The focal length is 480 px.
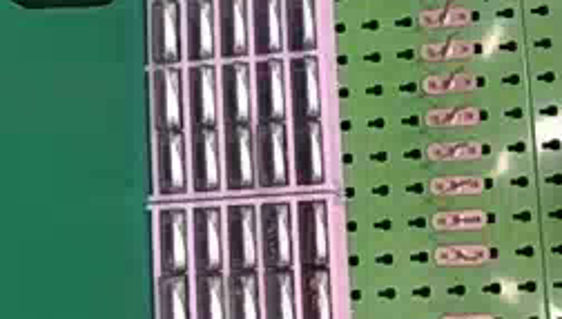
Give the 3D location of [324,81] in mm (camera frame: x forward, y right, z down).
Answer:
(586, 54, -93)

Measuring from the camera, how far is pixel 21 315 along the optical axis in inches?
16.07

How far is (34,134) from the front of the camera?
0.444 m

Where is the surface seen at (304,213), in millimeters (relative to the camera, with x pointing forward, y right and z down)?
(558, 28, 62)

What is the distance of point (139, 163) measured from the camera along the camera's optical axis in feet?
1.947

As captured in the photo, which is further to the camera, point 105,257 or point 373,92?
point 373,92

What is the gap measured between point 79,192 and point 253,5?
0.951 feet

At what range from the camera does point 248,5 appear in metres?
0.598

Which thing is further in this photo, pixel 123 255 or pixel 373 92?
pixel 373 92

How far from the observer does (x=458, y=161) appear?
668 mm

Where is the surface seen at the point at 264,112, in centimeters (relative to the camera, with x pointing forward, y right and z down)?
(58.8, -1.8, -5.5)

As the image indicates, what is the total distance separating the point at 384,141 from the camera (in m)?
0.696

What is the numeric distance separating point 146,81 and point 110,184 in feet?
0.491

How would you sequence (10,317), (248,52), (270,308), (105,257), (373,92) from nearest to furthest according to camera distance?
(10,317) < (105,257) < (270,308) < (248,52) < (373,92)

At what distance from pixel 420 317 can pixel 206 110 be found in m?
0.405

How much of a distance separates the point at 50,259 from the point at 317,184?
0.903 feet

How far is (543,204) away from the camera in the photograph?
633 mm

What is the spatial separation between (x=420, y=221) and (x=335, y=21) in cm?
32.7

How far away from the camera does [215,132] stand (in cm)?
59.5

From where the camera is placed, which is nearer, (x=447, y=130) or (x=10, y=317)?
(x=10, y=317)

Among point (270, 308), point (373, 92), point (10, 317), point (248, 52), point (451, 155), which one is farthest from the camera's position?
point (373, 92)

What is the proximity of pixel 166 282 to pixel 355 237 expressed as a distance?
267 mm

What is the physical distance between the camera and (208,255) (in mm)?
575
